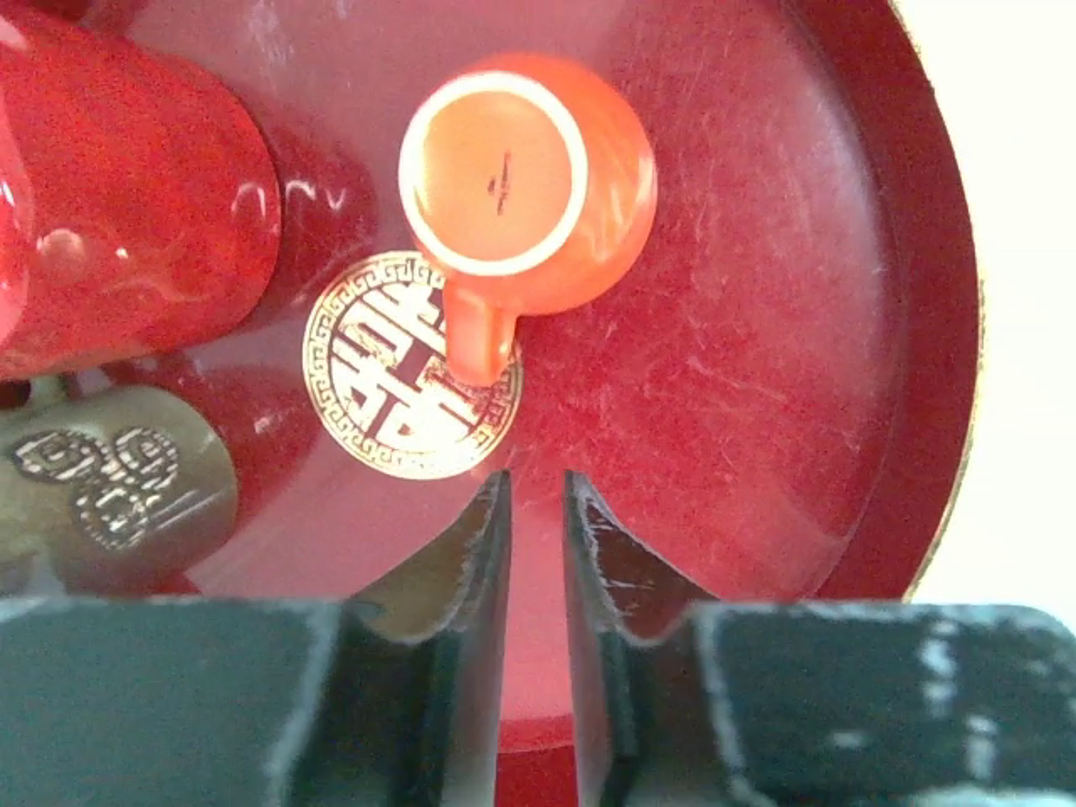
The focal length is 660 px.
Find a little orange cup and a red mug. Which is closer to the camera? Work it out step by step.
Little orange cup: pixel (528, 175), depth ≈ 12.5 cm
Red mug: pixel (140, 194), depth ≈ 14.5 cm
Depths: 12.5 < 14.5
Answer: little orange cup
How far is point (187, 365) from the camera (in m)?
0.216
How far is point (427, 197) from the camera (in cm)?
12.9
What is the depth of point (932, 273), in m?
0.160
